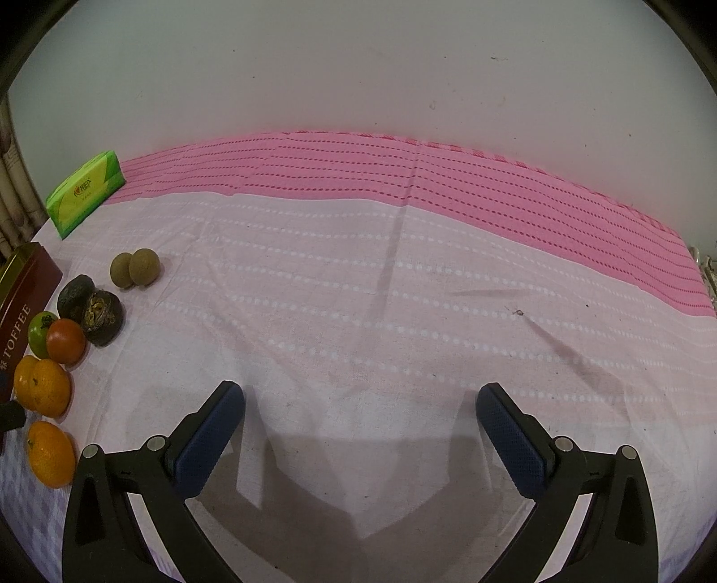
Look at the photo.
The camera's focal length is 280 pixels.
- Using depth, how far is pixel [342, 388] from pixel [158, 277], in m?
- roughly 0.148m
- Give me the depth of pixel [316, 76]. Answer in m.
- roughly 0.232m
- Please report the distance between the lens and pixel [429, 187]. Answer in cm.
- roughly 20.8cm
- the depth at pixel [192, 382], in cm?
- roughly 11.3cm
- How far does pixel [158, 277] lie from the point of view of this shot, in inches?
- roughly 6.1in
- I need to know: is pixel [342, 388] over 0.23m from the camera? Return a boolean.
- false
